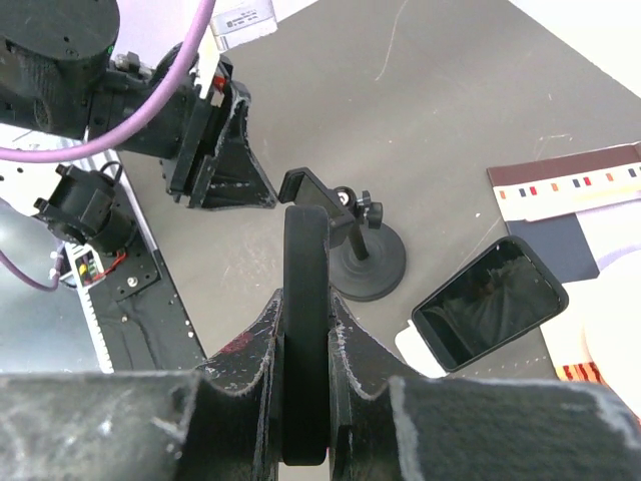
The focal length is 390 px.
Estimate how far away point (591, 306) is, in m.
0.420
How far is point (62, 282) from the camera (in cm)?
57.6
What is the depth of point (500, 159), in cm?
54.9
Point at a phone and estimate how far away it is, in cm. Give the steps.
Pixel: (504, 295)
Endpoints: (464, 269), (510, 340)
Size in the image = sqrt((510 - 464)^2 + (340 - 269)^2) = 85 px
Actual size: about 7.3 cm
Distance = focal length * actual size / size in the image = 390 * 7.3 / 85 = 33.5 cm
